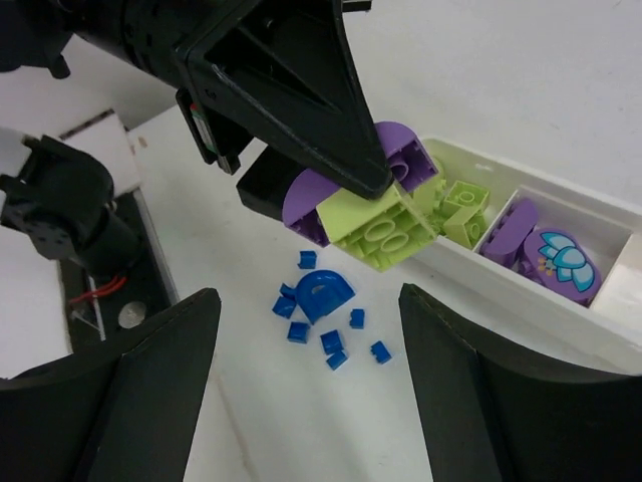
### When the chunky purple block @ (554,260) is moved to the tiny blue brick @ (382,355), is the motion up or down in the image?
down

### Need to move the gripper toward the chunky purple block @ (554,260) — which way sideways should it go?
right

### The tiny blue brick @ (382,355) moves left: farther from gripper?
No

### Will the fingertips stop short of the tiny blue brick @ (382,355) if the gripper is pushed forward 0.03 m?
Yes

